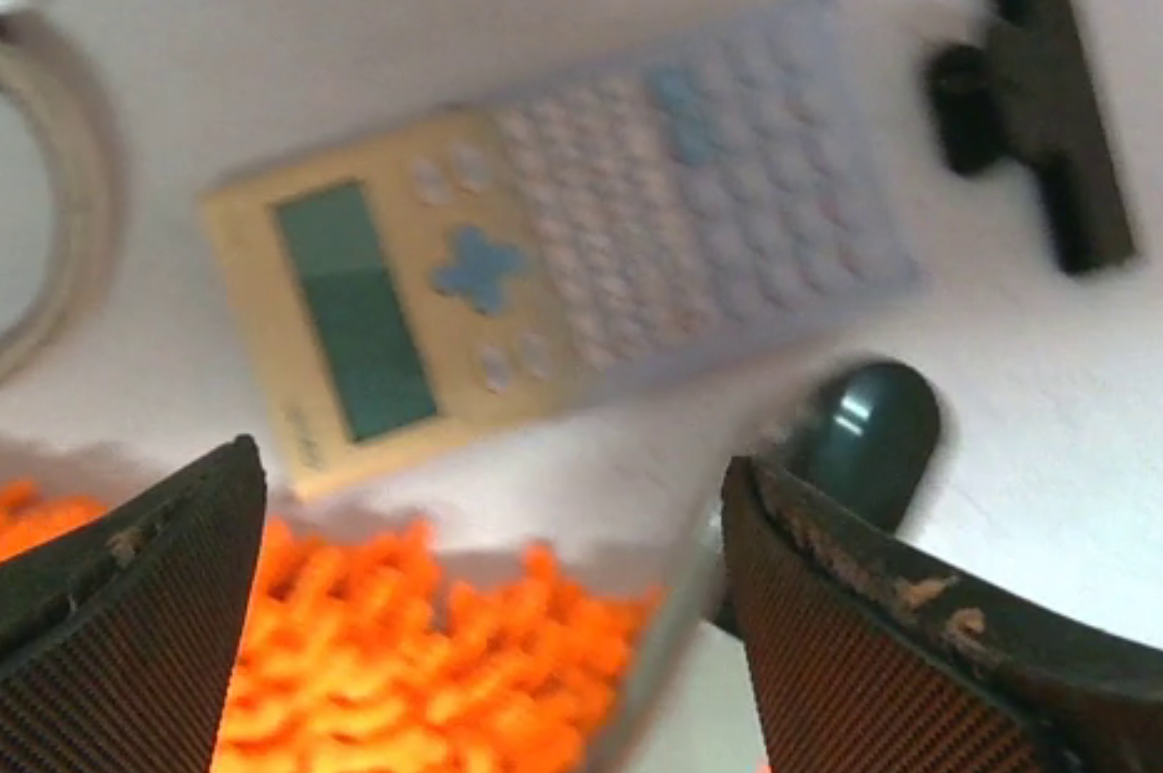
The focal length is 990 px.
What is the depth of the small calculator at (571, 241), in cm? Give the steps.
Physical size ≈ 15.6 cm
Edges: (250, 349), (868, 142)
Size in the image = √((868 − 250)² + (349 − 142)²) = 652 px
Distance = focal length × physical size / size in the image = 990 × 15.6 / 652 = 23.7 cm
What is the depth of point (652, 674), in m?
0.203
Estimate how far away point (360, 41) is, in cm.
24.7
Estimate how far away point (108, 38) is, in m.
0.243
